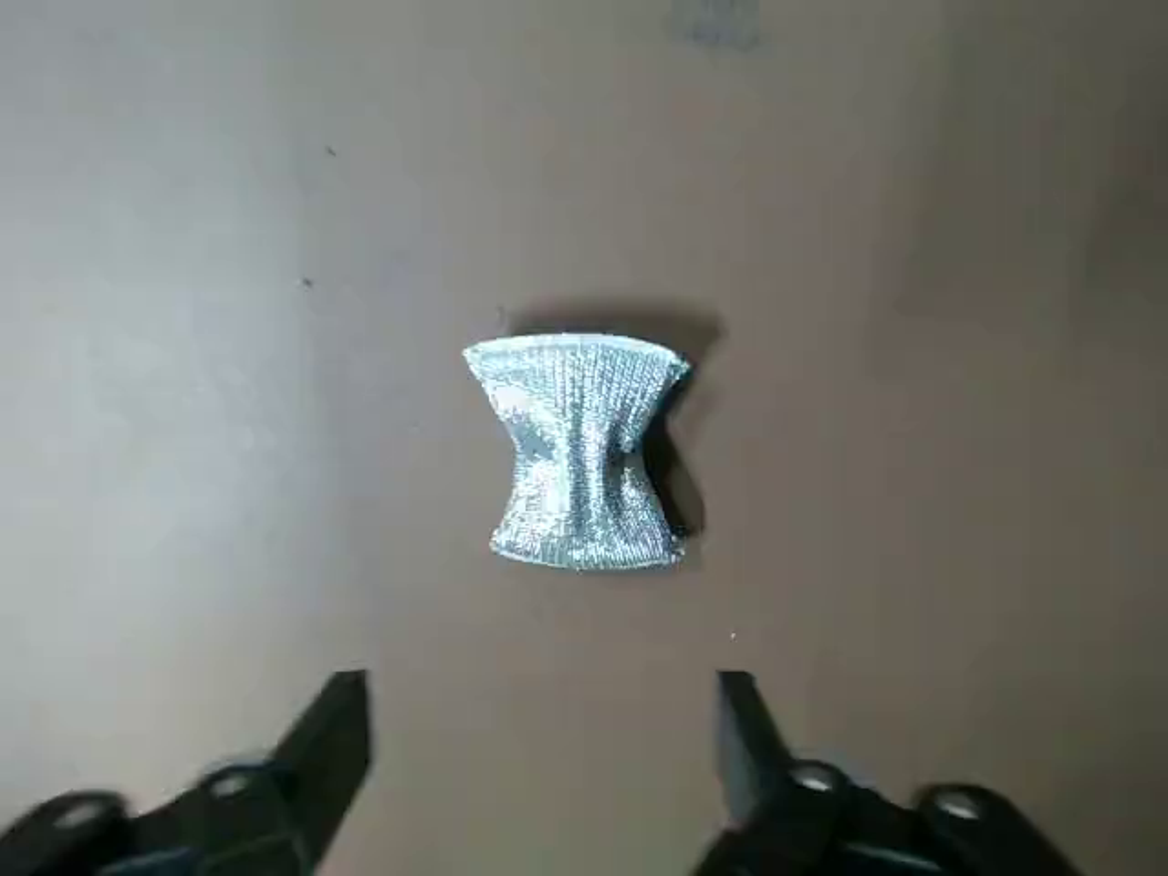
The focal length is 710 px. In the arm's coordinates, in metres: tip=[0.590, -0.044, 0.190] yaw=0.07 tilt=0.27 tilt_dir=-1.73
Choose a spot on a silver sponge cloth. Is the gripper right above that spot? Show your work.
Silver sponge cloth: pixel (579, 451)
Going straight down, the gripper lands at: (591, 425)
Offset right in the image ~ -0.006 m
Offset up in the image ~ -0.013 m
Image right, in the arm's axes = (cos(yaw), sin(yaw)) = (cos(0.07), sin(0.07)) = (0.998, 0.070)
Image up, in the arm's axes = (-sin(yaw), cos(yaw)) = (-0.070, 0.998)
Move = offset right * image right + offset up * image up = -0.006 * (0.998, 0.070) + (-0.013) * (-0.070, 0.998) = (-0.005, -0.013) m
New position = tip + move = (0.590, -0.044) + (-0.005, -0.013) = (0.585, -0.057) m
Length of the move = sqrt((-0.005)**2 + (-0.013)**2) = 0.014 m
Lined up (within 0.02 m)? 0.014 < 0.02, so yes
